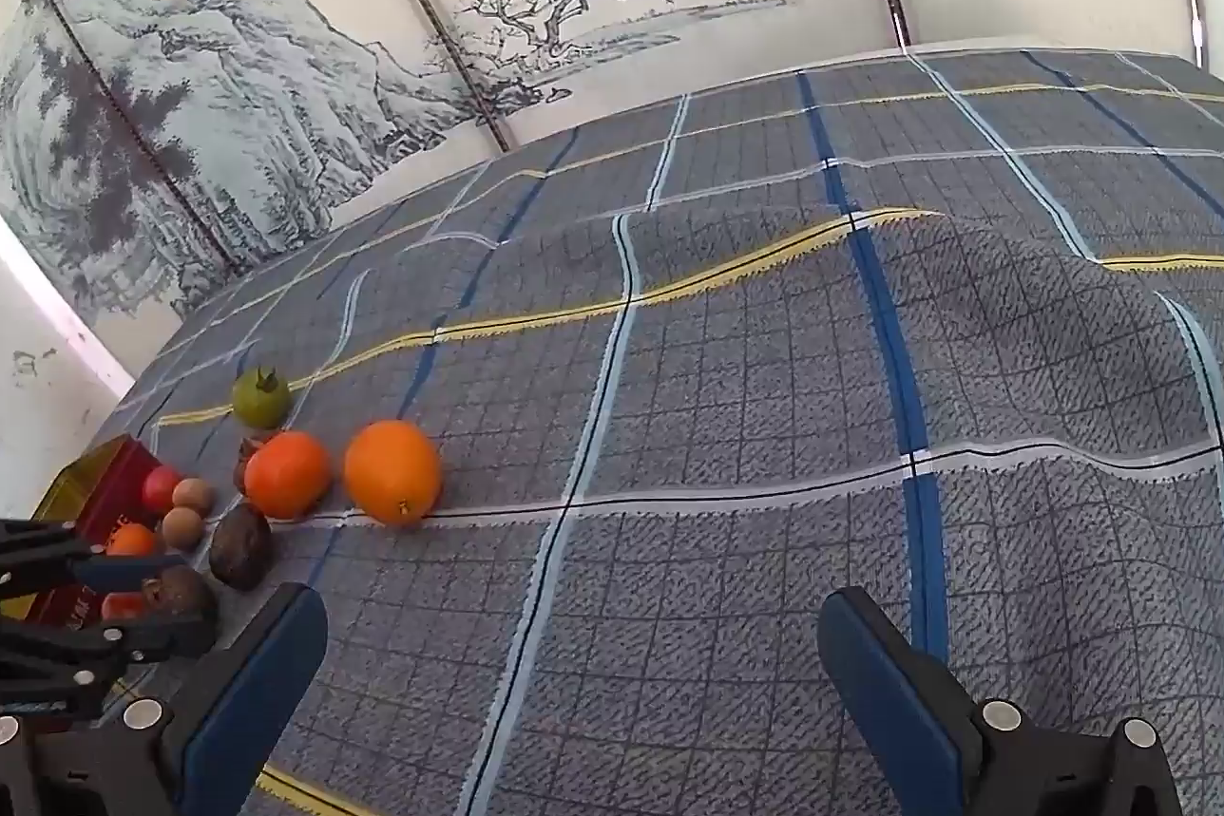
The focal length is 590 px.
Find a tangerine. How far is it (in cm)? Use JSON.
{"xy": [390, 461], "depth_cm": 19.6}
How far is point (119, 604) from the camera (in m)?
0.206
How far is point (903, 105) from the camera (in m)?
0.297
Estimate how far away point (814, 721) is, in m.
0.108
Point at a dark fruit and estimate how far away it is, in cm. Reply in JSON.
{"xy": [242, 538], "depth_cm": 21.9}
